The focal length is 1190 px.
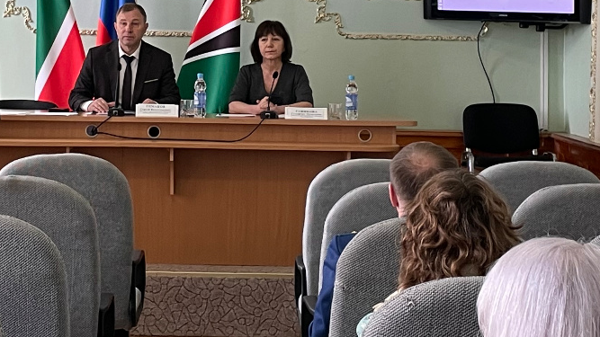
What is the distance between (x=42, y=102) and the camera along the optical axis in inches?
262

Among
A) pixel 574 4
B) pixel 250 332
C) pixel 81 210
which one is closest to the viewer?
pixel 81 210

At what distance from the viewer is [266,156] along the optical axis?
5.57 m

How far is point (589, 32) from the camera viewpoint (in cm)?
786

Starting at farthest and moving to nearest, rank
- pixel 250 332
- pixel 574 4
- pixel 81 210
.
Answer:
pixel 574 4, pixel 250 332, pixel 81 210

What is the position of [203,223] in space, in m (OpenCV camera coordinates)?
(-0.45, 0.26, 5.56)

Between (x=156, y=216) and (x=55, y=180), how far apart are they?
1.79 m

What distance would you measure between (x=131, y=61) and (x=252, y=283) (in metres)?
1.86

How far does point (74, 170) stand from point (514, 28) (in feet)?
16.5

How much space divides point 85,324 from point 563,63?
5.72 m

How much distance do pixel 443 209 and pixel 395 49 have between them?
6065mm

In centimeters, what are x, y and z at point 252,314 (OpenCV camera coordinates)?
(-22, 66, 541)

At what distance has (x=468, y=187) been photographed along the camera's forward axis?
229cm

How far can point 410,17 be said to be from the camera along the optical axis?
821 cm

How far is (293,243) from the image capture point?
5.56m

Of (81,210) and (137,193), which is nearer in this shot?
(81,210)

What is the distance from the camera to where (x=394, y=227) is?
2.57m

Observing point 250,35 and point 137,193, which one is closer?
point 137,193

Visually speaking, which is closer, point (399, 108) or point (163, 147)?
point (163, 147)

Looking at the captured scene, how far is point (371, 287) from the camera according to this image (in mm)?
2560

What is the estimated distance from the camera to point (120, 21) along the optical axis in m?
6.56

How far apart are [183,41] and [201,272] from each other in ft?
9.77

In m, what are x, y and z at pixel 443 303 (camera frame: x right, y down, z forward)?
(0.23, 0.22, 1.95)
